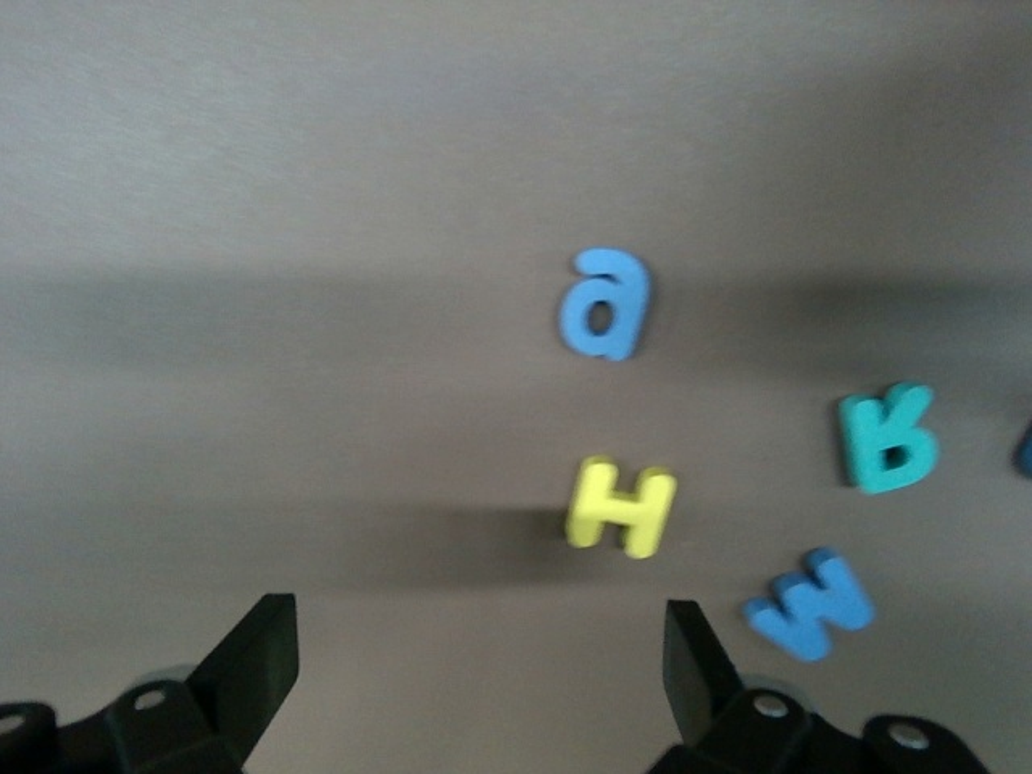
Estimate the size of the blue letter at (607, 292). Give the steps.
True span: about 3.3 cm
Edge pixels: (590, 355), (620, 250)
Apparent span = sqrt((620 - 590)^2 + (355 - 250)^2) = 109 px
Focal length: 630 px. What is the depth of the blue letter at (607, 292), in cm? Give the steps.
Distance = focal length * true span / apparent span = 630 * 3.3 / 109 = 19.1 cm
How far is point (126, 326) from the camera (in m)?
0.201
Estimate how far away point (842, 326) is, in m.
0.201
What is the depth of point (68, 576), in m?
0.225
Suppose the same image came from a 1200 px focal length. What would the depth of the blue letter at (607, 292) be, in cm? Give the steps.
Distance = focal length * true span / apparent span = 1200 * 3.3 / 109 = 36.3 cm
